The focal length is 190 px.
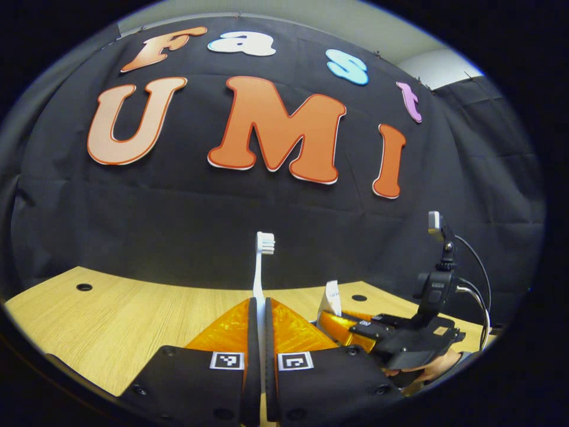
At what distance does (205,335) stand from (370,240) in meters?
0.679

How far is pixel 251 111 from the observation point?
44.4 cm

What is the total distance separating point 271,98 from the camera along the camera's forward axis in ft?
1.502

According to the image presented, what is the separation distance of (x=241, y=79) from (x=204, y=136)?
24.4cm

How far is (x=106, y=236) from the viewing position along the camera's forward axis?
1.151 feet

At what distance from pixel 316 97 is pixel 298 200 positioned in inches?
15.49

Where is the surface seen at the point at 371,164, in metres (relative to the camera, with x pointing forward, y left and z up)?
(0.615, -0.317, 0.198)

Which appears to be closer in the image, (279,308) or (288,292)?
(279,308)

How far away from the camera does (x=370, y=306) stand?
1.474 ft

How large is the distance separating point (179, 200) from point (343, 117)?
59.5 cm

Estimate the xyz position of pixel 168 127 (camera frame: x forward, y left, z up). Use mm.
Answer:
(381, 292, 264)

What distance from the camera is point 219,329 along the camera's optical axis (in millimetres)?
83

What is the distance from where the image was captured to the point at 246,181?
478 mm

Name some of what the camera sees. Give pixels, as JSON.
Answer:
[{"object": "clamped toothbrush", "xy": [258, 283]}, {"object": "toothpaste", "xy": [332, 297]}]

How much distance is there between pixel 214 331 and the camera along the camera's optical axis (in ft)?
0.261

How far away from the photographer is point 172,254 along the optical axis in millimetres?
428

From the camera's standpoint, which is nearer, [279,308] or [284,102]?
[279,308]

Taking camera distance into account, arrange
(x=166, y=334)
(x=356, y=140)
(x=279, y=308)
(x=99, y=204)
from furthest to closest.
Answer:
(x=356, y=140) → (x=99, y=204) → (x=166, y=334) → (x=279, y=308)
